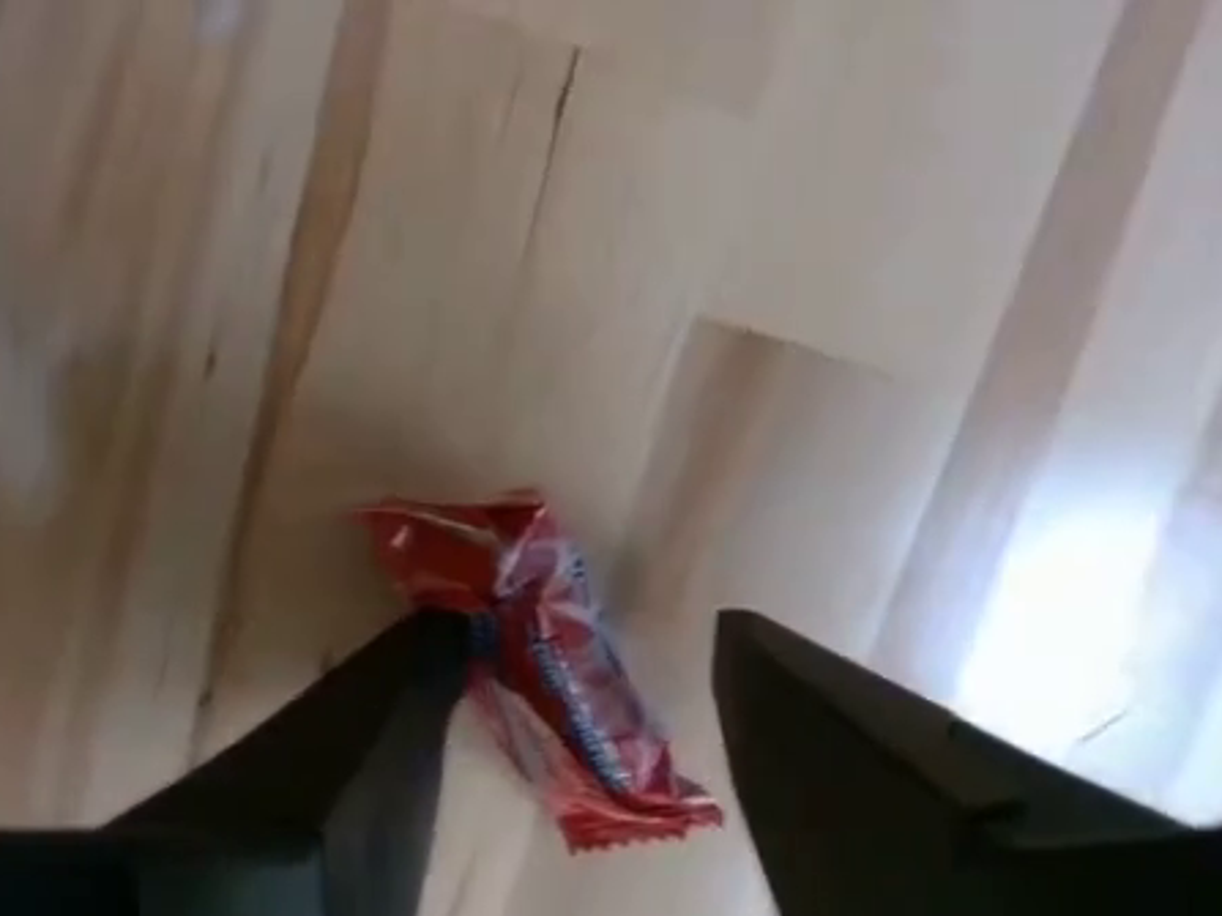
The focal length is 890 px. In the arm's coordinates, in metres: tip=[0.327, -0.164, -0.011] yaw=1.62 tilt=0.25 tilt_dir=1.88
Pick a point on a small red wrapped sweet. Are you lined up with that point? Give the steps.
Small red wrapped sweet: at (539, 695)
Going straight down, the gripper lands at: (590, 646)
Error right in the image ≈ -0.007 m
Error up in the image ≈ -0.003 m
Image right, in the arm's axes = (cos(yaw), sin(yaw)) = (cos(1.62), sin(1.62)) = (-0.049, 0.999)
Image up, in the arm's axes = (-sin(yaw), cos(yaw)) = (-0.999, -0.049)
Move = error right · image right + error up · image up = -0.007 · (-0.049, 0.999) + (-0.003) · (-0.999, -0.049) = (0.003, -0.007) m
Goal = tip + move = (0.327, -0.164) + (0.003, -0.007) = (0.330, -0.171) m
Distance to move = √(0.003² + (-0.007)²) = 0.008 m
Lined up (within 0.02 m)? 0.008 < 0.02, so yes
